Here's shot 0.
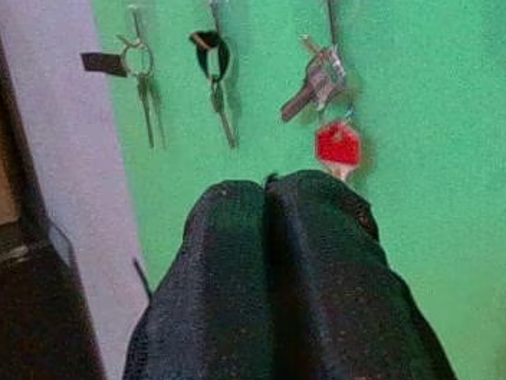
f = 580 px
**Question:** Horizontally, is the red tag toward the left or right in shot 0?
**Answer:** right

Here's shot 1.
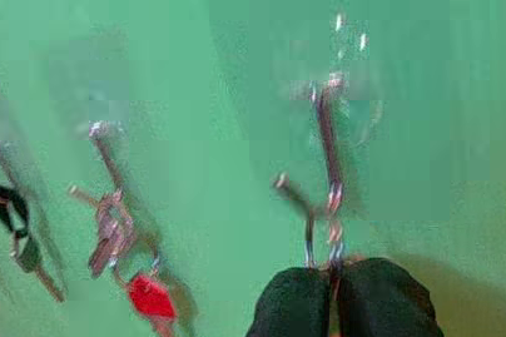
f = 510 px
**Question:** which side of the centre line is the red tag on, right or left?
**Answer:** left

